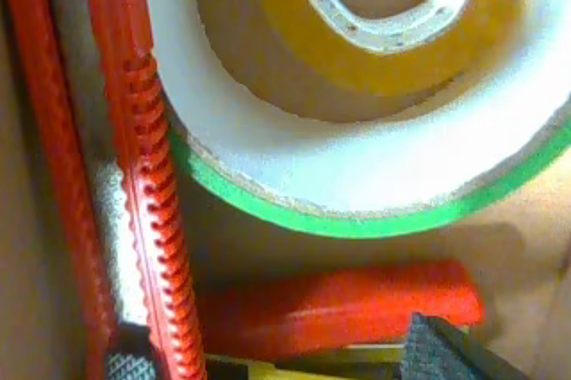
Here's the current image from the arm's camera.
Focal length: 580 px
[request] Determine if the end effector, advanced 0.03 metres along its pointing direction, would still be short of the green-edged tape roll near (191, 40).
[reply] yes
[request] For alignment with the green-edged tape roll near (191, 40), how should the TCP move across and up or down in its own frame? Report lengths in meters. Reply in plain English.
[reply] You point straight at the green-edged tape roll near (191, 40) after moving 0.003 metres left and 0.034 metres up.
